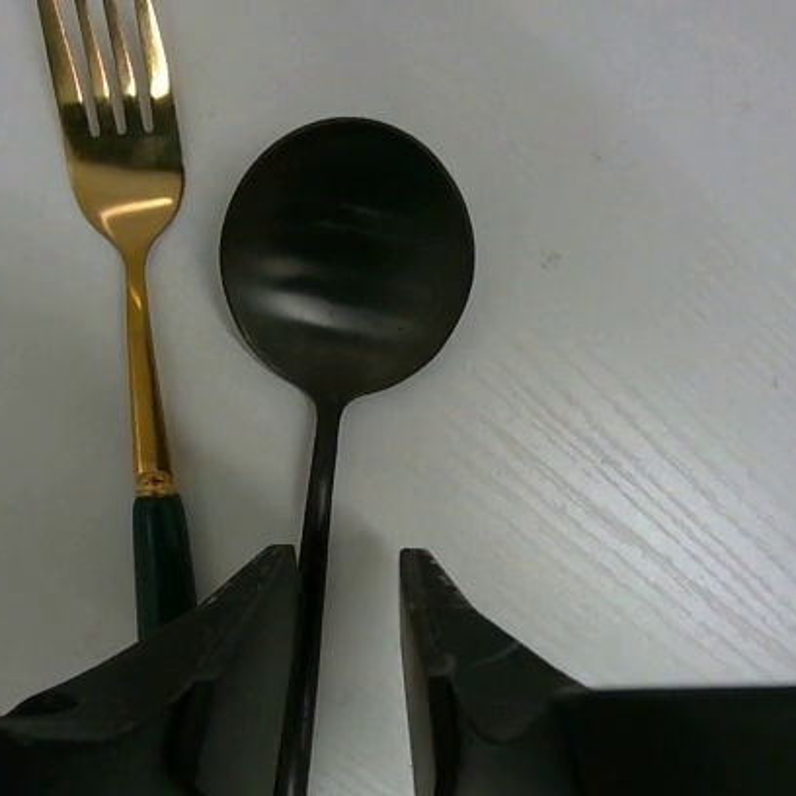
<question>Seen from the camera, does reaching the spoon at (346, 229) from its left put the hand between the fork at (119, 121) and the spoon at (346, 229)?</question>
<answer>yes</answer>
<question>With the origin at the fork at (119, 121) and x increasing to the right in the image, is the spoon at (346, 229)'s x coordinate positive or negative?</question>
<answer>positive</answer>
